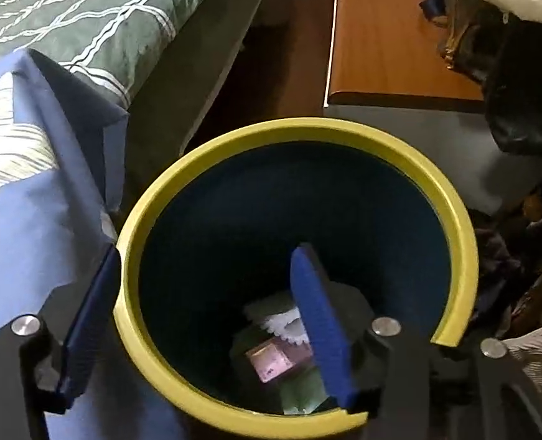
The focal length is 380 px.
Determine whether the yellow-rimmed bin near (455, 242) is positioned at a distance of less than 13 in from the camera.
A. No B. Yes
B. Yes
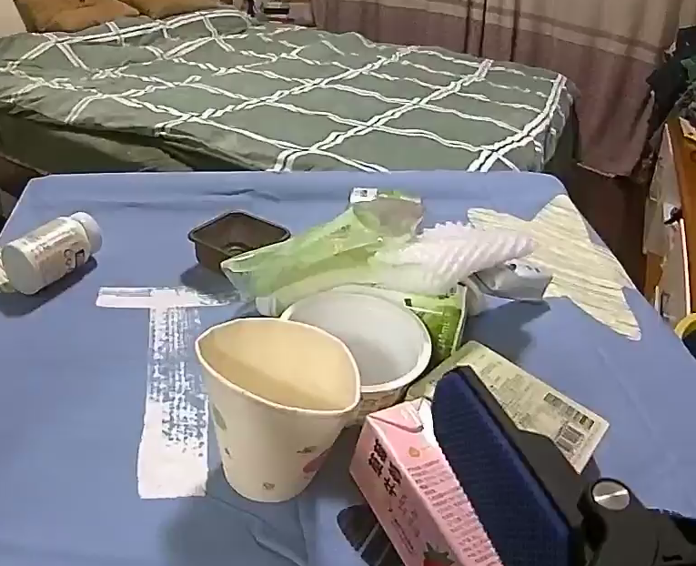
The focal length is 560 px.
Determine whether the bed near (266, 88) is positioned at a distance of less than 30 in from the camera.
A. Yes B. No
B. No
